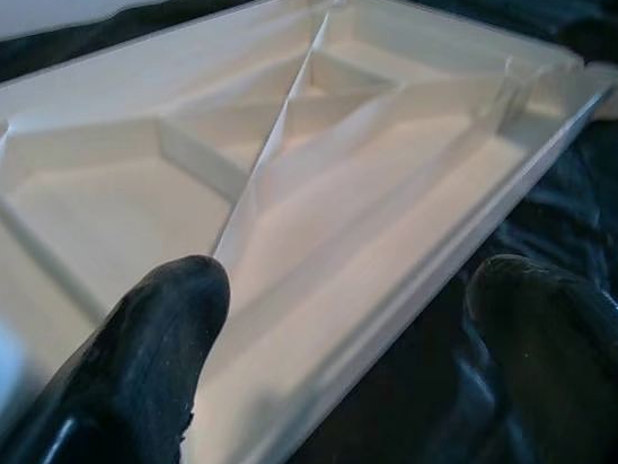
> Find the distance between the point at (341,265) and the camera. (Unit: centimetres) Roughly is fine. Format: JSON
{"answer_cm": 20}
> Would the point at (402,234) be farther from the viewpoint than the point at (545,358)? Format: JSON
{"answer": true}
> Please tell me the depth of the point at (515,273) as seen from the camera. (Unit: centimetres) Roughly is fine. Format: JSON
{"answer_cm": 9}
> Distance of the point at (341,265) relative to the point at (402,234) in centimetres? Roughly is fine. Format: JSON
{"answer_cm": 4}
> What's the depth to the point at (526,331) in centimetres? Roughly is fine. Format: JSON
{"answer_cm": 8}
